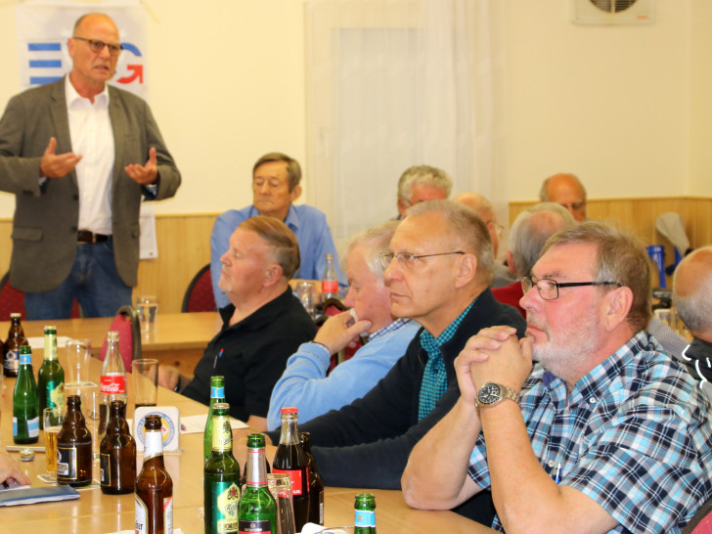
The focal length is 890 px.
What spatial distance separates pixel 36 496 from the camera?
192 cm

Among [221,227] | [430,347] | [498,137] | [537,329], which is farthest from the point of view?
[498,137]

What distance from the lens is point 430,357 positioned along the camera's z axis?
238 cm

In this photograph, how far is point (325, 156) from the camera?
6.71 m

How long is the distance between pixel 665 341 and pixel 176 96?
4.35 meters

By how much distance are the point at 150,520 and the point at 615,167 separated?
6.64 meters

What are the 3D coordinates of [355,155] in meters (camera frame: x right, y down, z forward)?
(0.00, -0.85, 6.79)

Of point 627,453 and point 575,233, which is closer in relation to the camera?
point 627,453

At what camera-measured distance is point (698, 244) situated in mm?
7512

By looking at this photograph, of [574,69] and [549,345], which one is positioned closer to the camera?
[549,345]

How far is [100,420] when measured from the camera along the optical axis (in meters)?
2.34

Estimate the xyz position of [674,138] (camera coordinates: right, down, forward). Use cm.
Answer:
(273, -110, 763)

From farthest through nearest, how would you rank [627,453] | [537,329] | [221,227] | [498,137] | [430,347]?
[498,137], [221,227], [430,347], [537,329], [627,453]

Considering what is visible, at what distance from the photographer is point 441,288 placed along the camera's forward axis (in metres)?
2.46

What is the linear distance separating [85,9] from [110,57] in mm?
1444

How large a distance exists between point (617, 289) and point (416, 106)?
207 inches

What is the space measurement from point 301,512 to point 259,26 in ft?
17.8

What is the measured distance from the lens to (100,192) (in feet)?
16.3

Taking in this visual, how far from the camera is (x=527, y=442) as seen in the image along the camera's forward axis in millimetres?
1708

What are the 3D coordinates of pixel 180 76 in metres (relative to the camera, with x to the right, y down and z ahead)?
(-1.26, -1.37, 6.39)

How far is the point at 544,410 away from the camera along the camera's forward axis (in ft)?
6.30

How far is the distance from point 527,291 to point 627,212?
586cm

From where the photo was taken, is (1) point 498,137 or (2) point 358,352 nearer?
(2) point 358,352
